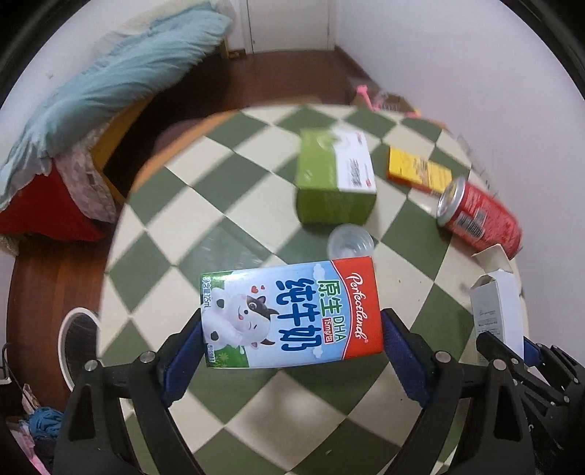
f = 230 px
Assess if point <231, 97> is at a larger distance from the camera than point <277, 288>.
Yes
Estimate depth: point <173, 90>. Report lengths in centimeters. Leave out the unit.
128.1
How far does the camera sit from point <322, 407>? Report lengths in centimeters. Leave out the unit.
15.8
